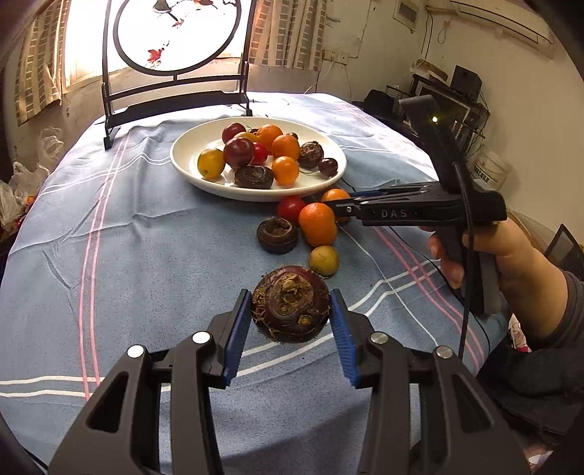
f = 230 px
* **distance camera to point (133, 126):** 39.5 cm
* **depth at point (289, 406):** 11.7 cm
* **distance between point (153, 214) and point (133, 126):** 38.1 cm
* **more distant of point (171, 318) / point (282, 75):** Point (282, 75)
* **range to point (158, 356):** 6.7 cm
